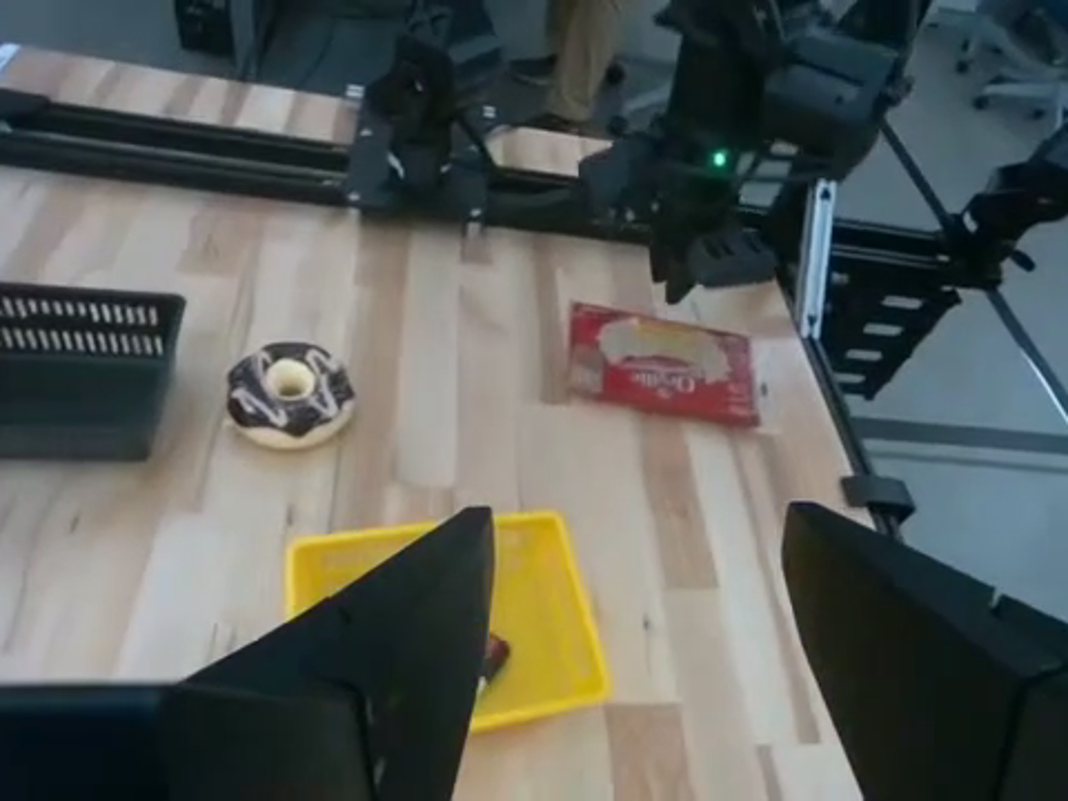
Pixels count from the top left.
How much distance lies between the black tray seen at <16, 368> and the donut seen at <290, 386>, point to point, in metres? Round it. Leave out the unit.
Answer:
0.18
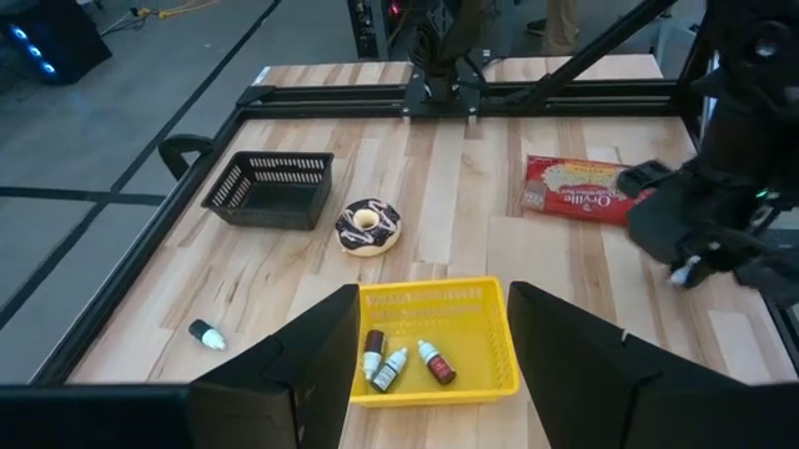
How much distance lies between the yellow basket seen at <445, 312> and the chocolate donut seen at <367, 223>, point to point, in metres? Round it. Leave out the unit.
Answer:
0.15
